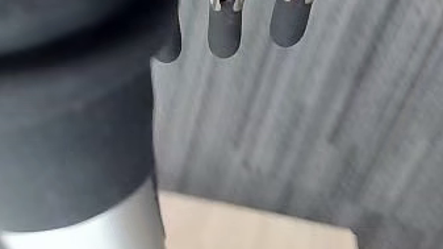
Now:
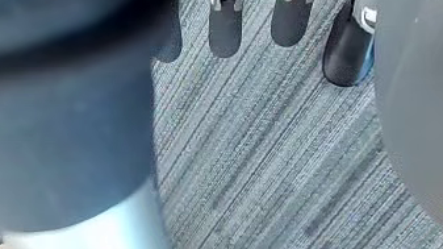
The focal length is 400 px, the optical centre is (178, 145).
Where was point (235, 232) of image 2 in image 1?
[262, 162]
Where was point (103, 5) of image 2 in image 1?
on the gripper
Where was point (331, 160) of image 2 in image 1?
[334, 66]
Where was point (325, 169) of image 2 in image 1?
[331, 77]
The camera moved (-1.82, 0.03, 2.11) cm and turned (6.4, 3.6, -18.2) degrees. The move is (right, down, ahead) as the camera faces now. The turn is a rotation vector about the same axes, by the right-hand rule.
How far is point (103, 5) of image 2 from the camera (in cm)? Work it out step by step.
Match in image 1: it moves with the camera, so can't triangulate
Depth by eye ≈ 4.9 cm
